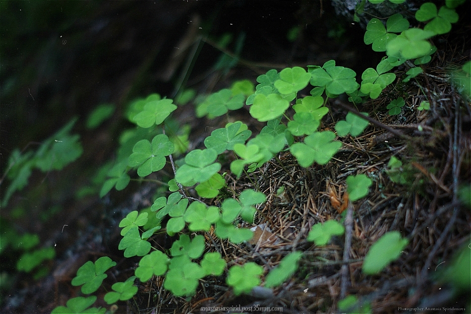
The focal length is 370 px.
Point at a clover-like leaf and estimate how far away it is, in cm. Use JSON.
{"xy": [316, 149], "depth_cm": 25.2}
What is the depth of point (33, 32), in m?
0.351
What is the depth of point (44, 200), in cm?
36.9
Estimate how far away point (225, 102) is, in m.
0.346
